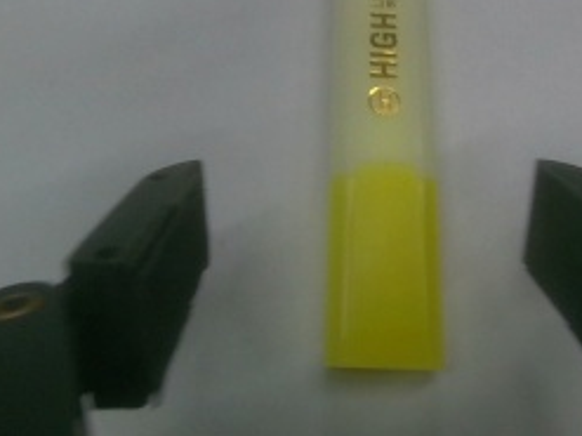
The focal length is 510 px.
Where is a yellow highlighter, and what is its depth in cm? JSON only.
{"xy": [385, 309], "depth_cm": 11.1}
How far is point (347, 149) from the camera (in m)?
0.125
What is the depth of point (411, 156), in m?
0.123
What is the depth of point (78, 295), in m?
0.065
